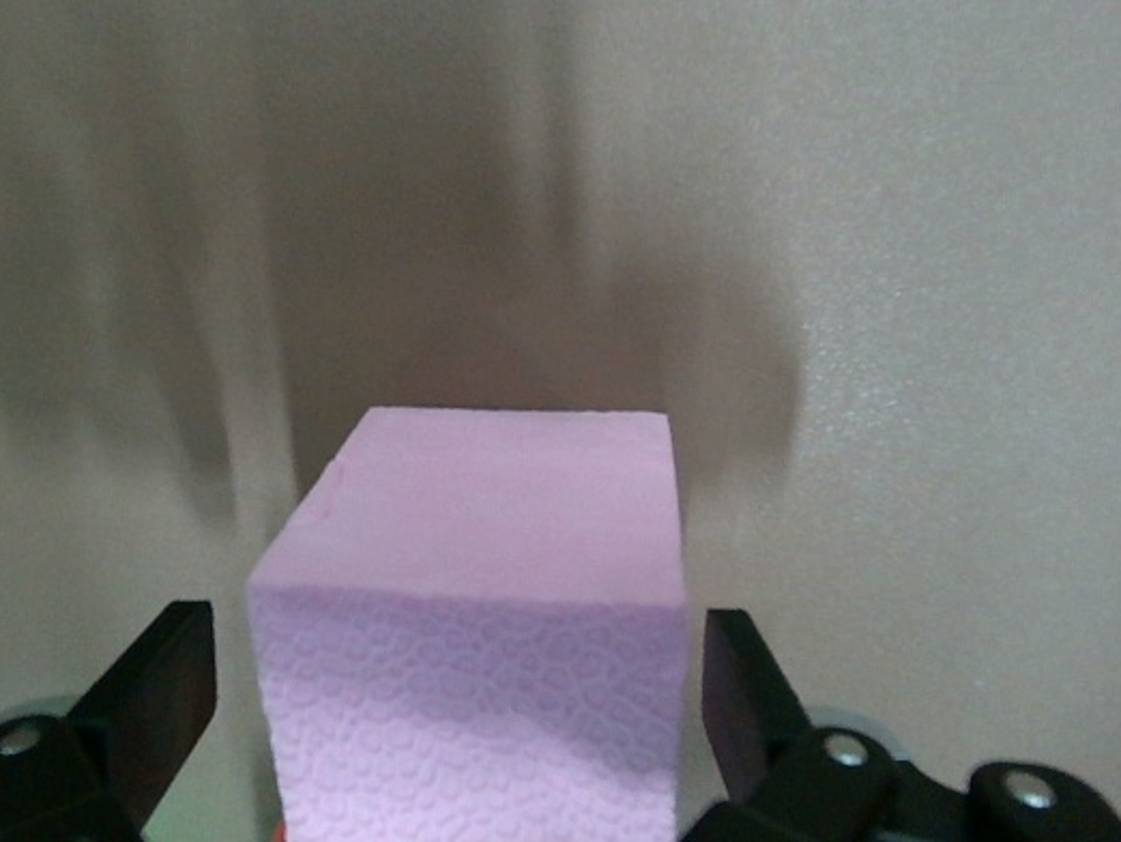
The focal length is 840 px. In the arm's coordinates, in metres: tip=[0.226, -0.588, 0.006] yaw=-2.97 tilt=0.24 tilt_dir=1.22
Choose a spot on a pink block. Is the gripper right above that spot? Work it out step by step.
Pink block: pixel (475, 641)
Where the gripper would land: (473, 605)
Error right in the image ≈ 0.012 m
Error up in the image ≈ 0.039 m (measured in the arm's xy plane; from this camera angle, the point appears below the landing spot)
Image right, in the arm's axes = (cos(yaw), sin(yaw)) = (cos(-2.97), sin(-2.97)) = (-0.985, -0.171)
Image up, in the arm's axes = (-sin(yaw), cos(yaw)) = (0.171, -0.985)
Move = error right · image right + error up · image up = 0.012 · (-0.985, -0.171) + 0.039 · (0.171, -0.985) = (-0.005, -0.040) m
Target = tip + move = (0.226, -0.588) + (-0.005, -0.040) = (0.221, -0.628) m
Length of the move = √((-0.005)² + (-0.040)²) = 0.040 m
Lined up (within 0.02 m)? 0.040 ≥ 0.02, so no
